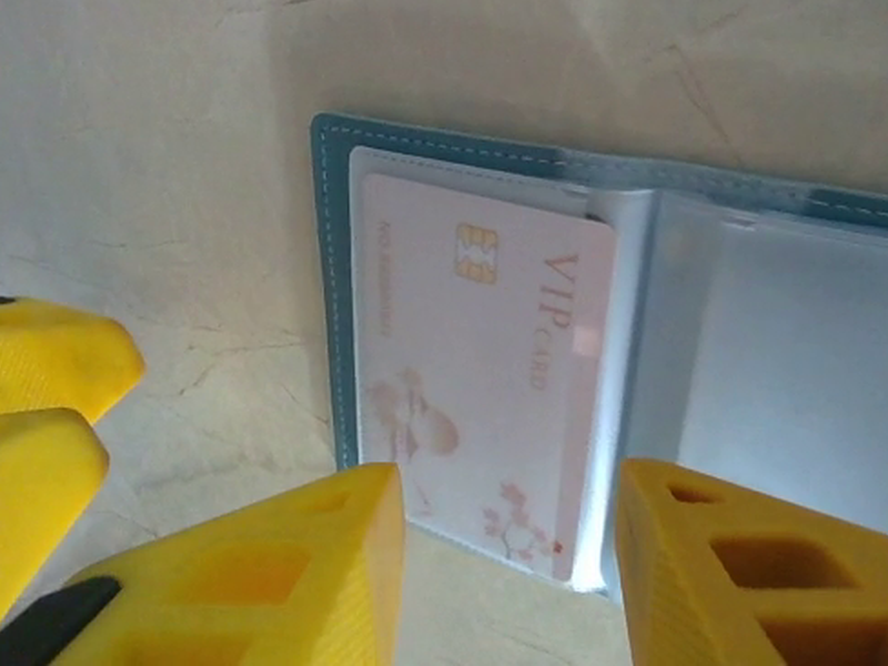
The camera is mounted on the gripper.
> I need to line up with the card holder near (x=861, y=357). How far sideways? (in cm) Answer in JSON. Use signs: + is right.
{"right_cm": 6.2}
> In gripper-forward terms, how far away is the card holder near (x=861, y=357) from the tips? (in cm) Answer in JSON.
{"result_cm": 3.4}
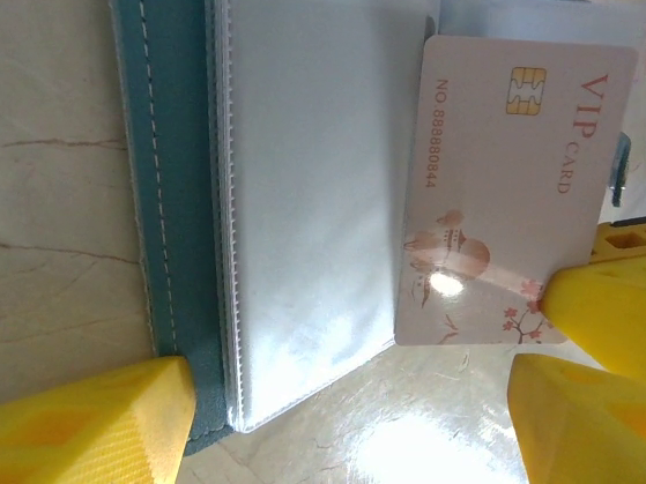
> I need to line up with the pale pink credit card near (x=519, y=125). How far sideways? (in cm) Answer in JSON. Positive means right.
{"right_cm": 4.2}
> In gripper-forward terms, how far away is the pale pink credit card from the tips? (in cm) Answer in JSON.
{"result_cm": 4.1}
